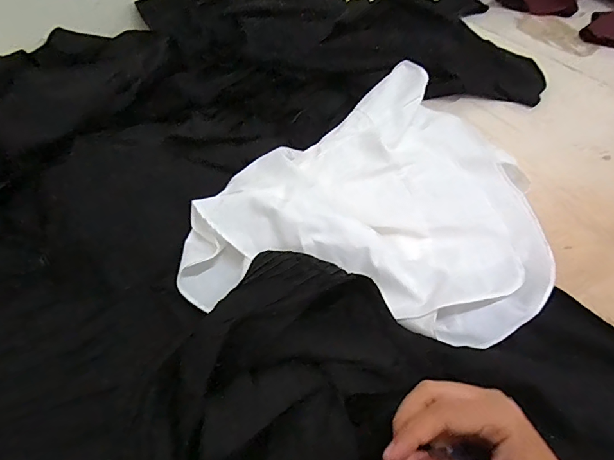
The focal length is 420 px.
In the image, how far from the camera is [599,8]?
0.851 m

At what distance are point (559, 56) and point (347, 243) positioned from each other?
0.645 meters

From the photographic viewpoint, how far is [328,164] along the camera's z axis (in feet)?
1.500

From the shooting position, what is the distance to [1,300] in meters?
0.417

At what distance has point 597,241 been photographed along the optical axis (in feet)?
1.567

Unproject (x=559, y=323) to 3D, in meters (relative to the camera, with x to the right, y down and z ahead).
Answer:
(0.232, 0.086, 0.383)

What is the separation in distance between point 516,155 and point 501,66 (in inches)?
8.98

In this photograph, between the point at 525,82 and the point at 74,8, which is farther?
the point at 74,8

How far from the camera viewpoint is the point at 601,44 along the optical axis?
770mm

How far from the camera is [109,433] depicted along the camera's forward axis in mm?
321

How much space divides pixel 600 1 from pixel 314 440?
1041mm

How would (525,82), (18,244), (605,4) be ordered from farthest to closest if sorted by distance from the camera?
(605,4), (525,82), (18,244)

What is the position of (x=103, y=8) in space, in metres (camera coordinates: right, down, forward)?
(-0.503, -0.546, 1.029)

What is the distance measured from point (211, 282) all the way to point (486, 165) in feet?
1.141

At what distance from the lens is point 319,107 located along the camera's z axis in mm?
679

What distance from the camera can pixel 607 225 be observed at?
1.619 ft

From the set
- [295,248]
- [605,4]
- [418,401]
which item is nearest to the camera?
[418,401]

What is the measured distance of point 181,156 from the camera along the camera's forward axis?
1.660ft

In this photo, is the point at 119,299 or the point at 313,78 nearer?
the point at 119,299

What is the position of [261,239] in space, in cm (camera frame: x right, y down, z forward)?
(-4.5, 0.9, 41.2)

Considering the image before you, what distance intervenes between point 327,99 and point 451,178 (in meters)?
0.286

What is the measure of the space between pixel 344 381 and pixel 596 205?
1.419 ft

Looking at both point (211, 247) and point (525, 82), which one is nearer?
point (211, 247)
